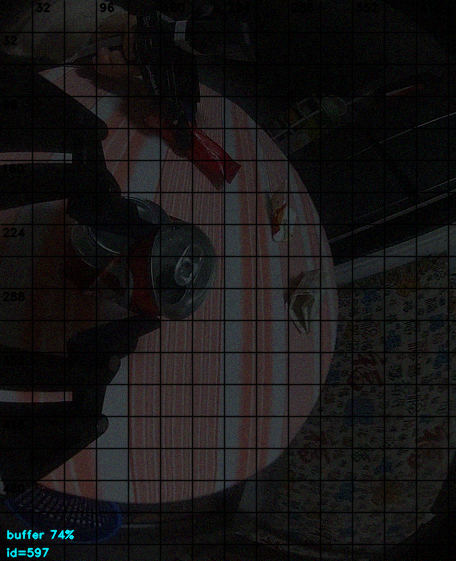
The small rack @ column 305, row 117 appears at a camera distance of 142.3cm.
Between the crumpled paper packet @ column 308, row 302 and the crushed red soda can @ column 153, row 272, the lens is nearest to the crushed red soda can.
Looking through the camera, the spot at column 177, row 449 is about 13.7cm away.
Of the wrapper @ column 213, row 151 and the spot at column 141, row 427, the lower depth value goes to the spot at column 141, row 427.
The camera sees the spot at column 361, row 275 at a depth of 59.3cm.
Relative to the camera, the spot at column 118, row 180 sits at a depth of 16.7cm.
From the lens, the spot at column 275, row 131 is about 173.4cm away.
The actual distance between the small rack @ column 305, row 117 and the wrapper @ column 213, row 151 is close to 196.8cm.
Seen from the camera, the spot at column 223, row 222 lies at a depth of 24.0cm.
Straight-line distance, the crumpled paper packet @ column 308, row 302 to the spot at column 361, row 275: 50.2cm.
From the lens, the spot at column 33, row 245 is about 11.2cm away.
